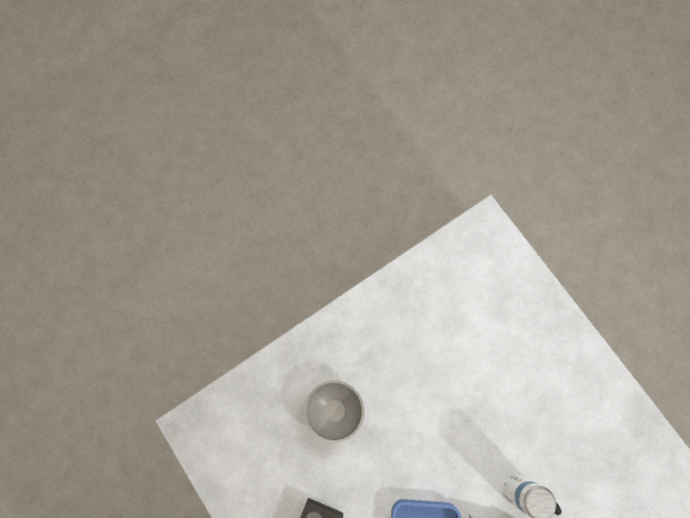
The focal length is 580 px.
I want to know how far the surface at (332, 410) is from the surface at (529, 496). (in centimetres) ~37.1 cm
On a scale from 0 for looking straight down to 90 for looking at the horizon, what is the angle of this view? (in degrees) ~13 deg
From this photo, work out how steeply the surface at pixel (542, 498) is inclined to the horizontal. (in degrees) ~0 deg
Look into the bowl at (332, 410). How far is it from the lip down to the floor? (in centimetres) ~3.3 cm
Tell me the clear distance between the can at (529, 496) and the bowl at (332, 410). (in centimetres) ~28.0 cm
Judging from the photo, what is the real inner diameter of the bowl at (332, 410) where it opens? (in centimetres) ~10.1 cm
